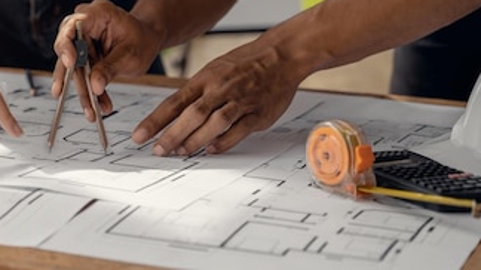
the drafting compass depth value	7 ft
